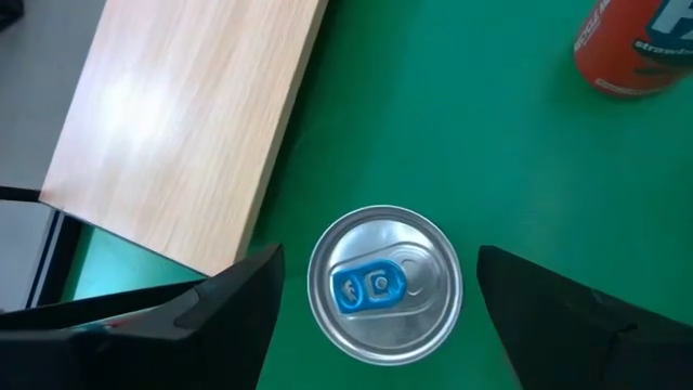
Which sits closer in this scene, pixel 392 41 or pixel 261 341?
pixel 261 341

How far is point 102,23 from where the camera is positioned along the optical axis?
0.29m

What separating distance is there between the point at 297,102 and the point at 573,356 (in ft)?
0.84

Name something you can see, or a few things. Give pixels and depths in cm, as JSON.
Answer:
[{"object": "light-wood shelf", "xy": [185, 119], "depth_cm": 25.5}]

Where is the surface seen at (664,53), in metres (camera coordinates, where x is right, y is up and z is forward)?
(0.148, 0.068, 0.163)

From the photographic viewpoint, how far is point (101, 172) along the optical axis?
10.71 inches

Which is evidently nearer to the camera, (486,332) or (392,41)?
(486,332)

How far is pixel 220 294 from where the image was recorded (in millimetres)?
71

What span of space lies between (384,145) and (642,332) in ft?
0.69

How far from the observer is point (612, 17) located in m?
0.17

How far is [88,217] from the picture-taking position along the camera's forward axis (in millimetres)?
270

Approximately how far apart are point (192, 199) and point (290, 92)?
10.2cm

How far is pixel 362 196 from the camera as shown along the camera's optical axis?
0.26 m

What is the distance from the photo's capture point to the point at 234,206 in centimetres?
23.5

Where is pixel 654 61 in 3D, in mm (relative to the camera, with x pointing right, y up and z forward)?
(150, 67, 171)

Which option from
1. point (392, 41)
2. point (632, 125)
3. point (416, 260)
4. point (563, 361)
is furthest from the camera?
point (392, 41)

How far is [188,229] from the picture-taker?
0.797ft

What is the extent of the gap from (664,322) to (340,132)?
22.9 centimetres
